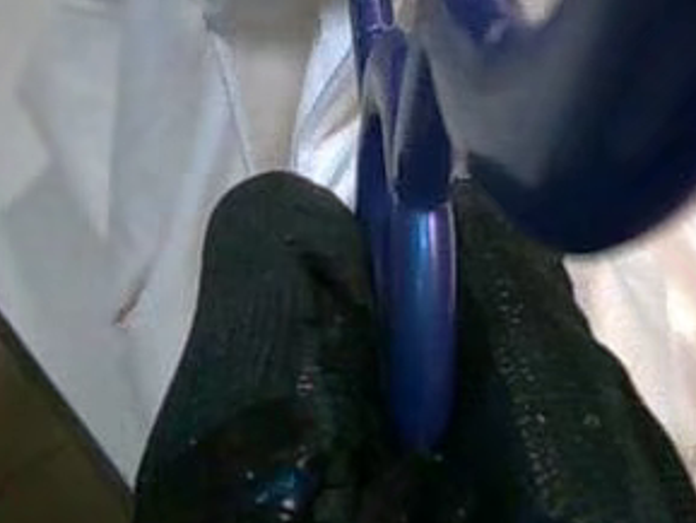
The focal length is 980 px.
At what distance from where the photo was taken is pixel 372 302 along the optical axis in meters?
0.072

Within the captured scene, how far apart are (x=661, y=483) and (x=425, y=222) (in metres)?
0.023

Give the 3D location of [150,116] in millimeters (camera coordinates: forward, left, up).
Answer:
(191, 40, 29)

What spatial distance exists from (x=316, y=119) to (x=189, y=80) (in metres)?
0.067

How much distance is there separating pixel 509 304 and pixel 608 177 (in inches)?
0.56

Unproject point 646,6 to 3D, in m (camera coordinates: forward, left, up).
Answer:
(0.051, -0.016, 0.014)

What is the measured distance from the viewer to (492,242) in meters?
0.074

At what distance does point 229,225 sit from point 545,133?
30mm

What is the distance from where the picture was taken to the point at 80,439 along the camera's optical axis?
266 mm

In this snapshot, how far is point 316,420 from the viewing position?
0.062 metres

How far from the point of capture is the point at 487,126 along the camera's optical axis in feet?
0.214

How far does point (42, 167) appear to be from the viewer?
0.307m

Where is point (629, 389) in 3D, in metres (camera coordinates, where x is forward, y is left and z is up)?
(0.069, -0.019, -0.008)

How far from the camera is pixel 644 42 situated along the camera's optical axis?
0.172ft

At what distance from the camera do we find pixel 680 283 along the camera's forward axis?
308 mm

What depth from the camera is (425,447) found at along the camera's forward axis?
2.64 inches
